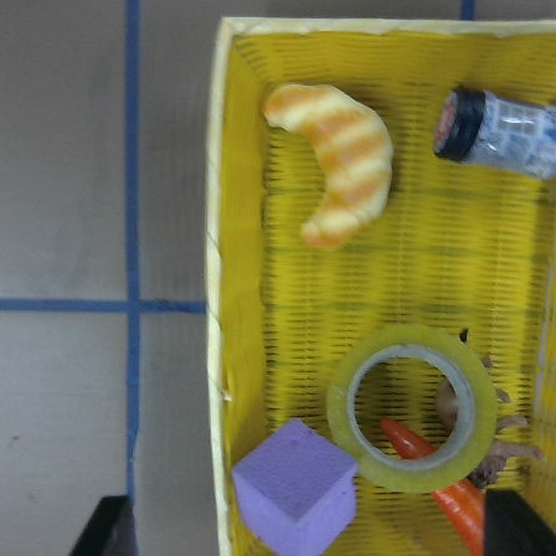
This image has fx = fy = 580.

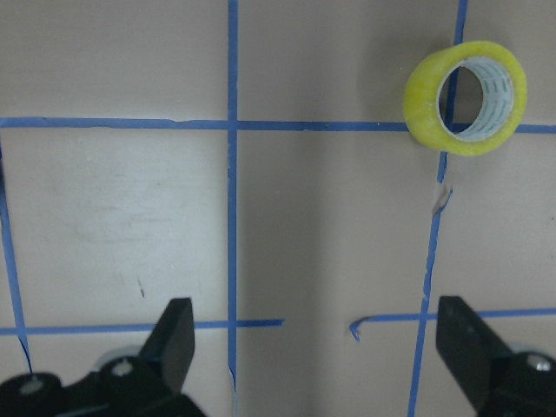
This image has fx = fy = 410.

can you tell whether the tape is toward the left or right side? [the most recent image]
Right
